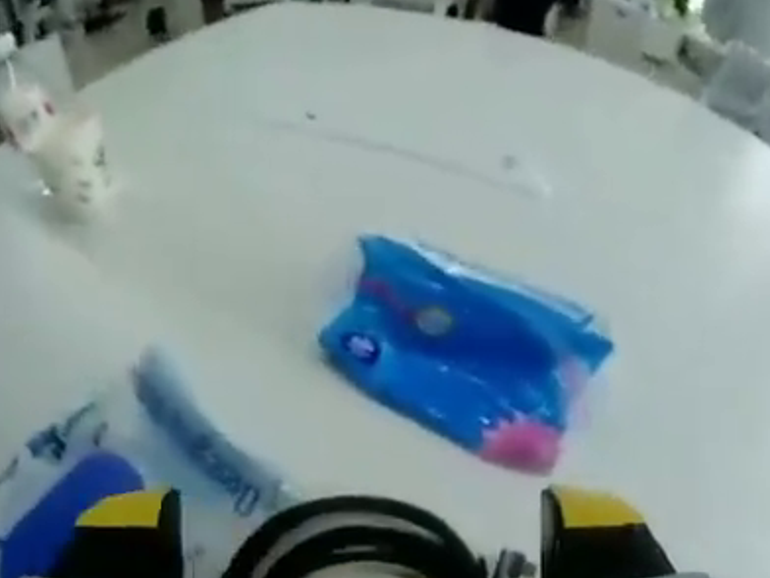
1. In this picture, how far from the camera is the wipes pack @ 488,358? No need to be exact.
The depth is 0.20 m.
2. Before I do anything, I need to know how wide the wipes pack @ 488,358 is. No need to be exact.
Around 0.08 m, I'd say.
